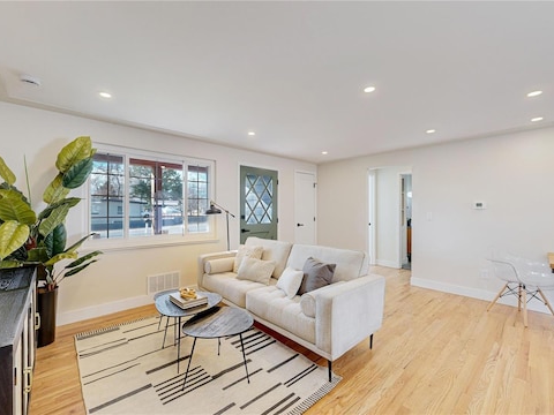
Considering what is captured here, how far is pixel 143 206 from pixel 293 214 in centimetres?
298

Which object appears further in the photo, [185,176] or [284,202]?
[284,202]

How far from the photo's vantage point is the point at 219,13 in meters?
1.44

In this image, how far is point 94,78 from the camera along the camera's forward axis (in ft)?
7.00

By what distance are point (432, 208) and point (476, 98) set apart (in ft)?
7.29

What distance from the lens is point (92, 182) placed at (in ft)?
10.3

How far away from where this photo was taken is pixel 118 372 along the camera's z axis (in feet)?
6.73

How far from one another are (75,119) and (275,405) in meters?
3.53

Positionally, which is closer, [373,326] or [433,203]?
[373,326]

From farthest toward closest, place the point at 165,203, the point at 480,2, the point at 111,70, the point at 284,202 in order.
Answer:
the point at 284,202, the point at 165,203, the point at 111,70, the point at 480,2

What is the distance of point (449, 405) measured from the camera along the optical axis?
184cm

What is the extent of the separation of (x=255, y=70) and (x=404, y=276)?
4.69 meters

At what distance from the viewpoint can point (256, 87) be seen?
7.56 feet

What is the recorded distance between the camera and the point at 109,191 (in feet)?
10.8

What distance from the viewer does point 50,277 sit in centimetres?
255

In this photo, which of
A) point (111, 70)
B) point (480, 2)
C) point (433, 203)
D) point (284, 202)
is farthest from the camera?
point (284, 202)

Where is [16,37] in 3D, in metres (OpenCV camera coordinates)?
(-1.66, -1.08, 1.61)

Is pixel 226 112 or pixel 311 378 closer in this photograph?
pixel 311 378

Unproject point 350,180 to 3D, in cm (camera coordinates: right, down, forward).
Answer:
(149, -56, 555)

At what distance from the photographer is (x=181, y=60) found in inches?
74.3

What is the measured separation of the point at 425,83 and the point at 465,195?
2.59m

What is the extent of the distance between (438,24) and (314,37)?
2.29ft

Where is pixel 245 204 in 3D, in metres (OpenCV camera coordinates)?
(-0.58, -0.05, 4.70)
